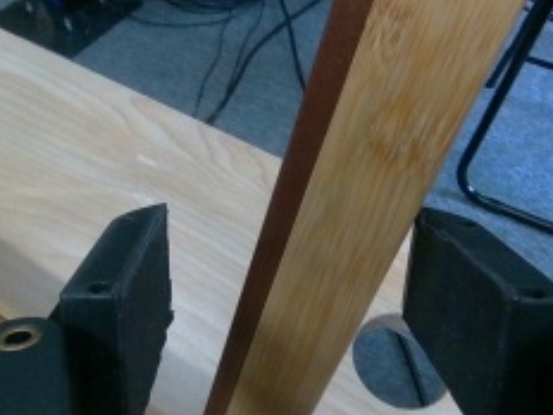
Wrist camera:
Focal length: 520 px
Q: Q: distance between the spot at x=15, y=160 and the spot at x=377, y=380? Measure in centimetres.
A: 25.3
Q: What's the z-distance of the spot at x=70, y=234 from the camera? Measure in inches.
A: 11.4
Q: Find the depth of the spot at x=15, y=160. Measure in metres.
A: 0.320
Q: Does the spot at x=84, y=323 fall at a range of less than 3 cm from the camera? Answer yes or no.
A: No.
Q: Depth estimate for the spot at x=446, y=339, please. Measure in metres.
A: 0.088
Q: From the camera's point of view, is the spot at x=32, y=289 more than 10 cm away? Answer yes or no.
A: Yes.
